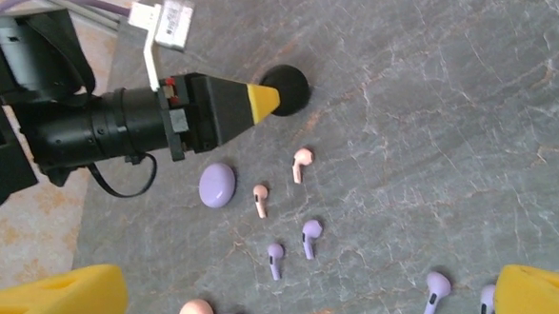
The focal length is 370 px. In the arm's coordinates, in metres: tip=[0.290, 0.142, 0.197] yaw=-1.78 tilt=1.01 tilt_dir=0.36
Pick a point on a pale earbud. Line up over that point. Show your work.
Pale earbud: at (303, 158)
Going straight down, the gripper lands at: (508, 274)
Error right in the image ≈ -0.152 m
Error up in the image ≈ 0.101 m
Image right, in the arm's axes = (cos(yaw), sin(yaw)) = (cos(-1.78), sin(-1.78)) = (-0.208, -0.978)
Image up, in the arm's axes = (-sin(yaw), cos(yaw)) = (0.978, -0.208)
Move = error right × image right + error up × image up = -0.152 × (-0.208, -0.978) + 0.101 × (0.978, -0.208) = (0.130, 0.128) m
Target = tip + move = (0.290, 0.142) + (0.130, 0.128) = (0.420, 0.270) m
Distance to move = √(0.130² + 0.128²) = 0.182 m
Lined up before moving (within 0.02 m)? 0.182 ≥ 0.02, so no
